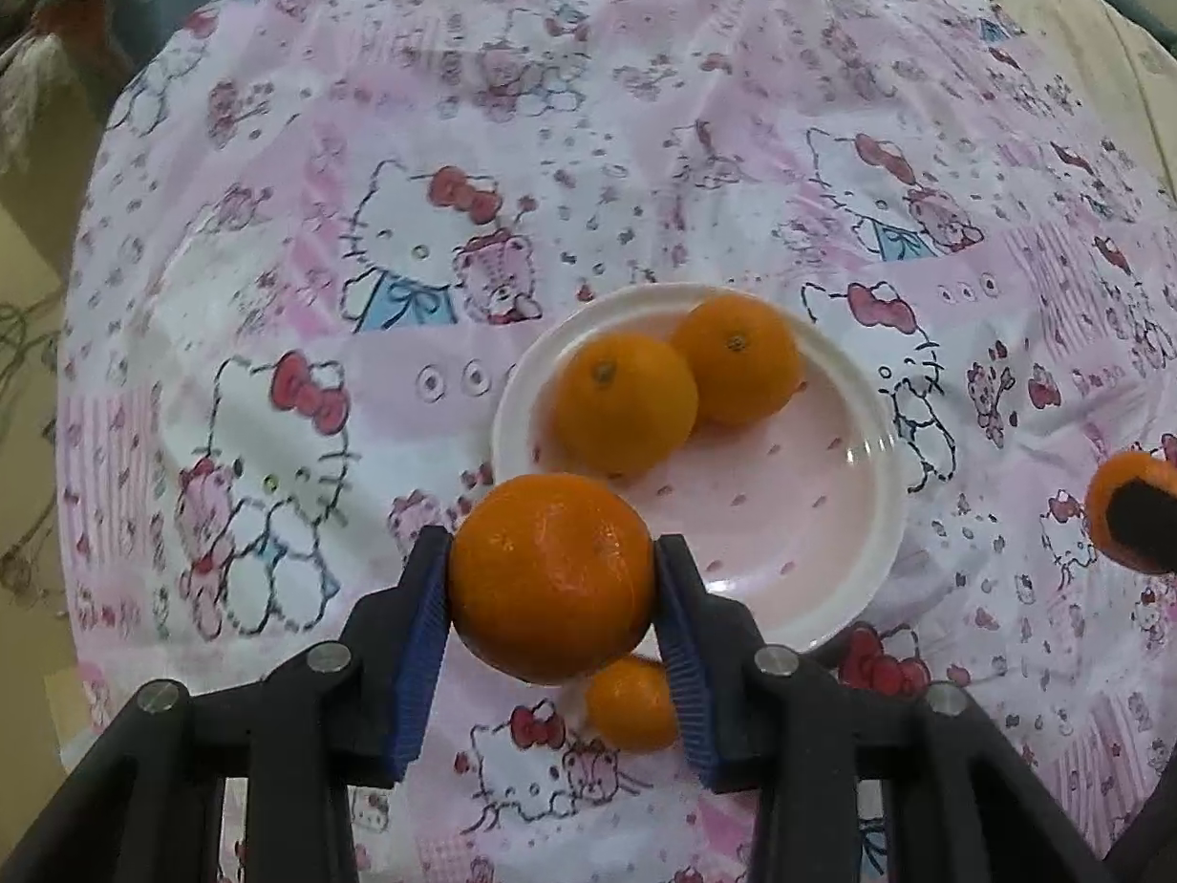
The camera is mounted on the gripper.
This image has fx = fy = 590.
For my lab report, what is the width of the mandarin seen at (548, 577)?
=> 38 millimetres
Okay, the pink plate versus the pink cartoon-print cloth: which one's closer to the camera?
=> the pink plate
